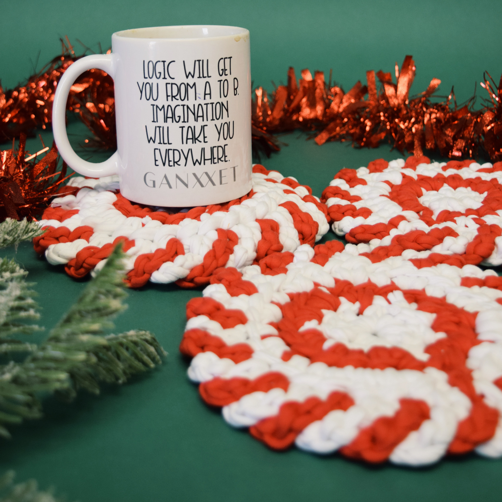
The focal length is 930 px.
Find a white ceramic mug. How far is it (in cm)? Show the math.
Position in the image: (173, 114)
Endpoints: (165, 27), (180, 206)
Span in the image = sqrt((180 - 165)**2 + (206 - 27)**2) = 180 px
Actual span ~ 10.5 cm
Depth = focal length * actual span / span in the image = 930 * 10.5 / 180 = 54.2 cm
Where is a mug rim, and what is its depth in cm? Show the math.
Position in the image: (179, 27)
Endpoints: (111, 36), (248, 31)
Span in the image = sqrt((248 - 111)**2 + (36 - 31)**2) = 137 px
Actual span ~ 8.1 cm
Depth = focal length * actual span / span in the image = 930 * 8.1 / 137 = 55.0 cm
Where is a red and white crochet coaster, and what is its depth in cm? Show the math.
Position in the image: (180, 231)
Endpoints: (34, 241), (327, 223)
Span in the image = sqrt((327 - 34)**2 + (241 - 223)**2) = 294 px
Actual span ~ 17.1 cm
Depth = focal length * actual span / span in the image = 930 * 17.1 / 294 = 54.1 cm
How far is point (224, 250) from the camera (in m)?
0.524
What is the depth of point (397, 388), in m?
0.427
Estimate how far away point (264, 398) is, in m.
0.427
